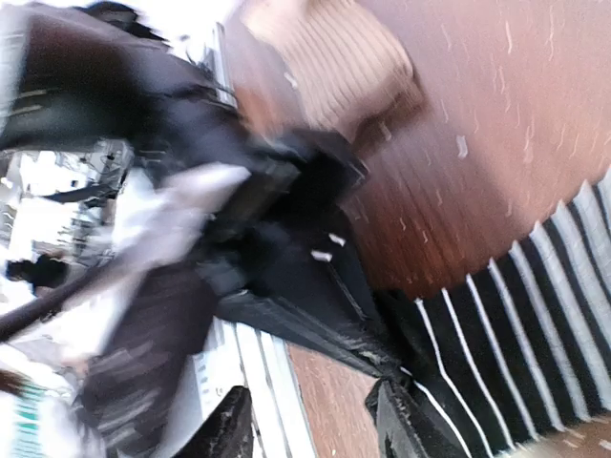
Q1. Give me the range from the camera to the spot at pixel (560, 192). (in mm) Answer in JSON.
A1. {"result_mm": 108}

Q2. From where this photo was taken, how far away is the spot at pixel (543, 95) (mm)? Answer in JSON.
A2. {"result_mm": 118}

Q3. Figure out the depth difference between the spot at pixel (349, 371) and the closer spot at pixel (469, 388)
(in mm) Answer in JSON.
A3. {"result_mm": 52}

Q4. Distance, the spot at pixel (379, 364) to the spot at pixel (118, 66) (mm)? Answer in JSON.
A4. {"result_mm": 161}

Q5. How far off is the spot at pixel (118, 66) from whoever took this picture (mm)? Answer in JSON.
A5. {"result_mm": 95}

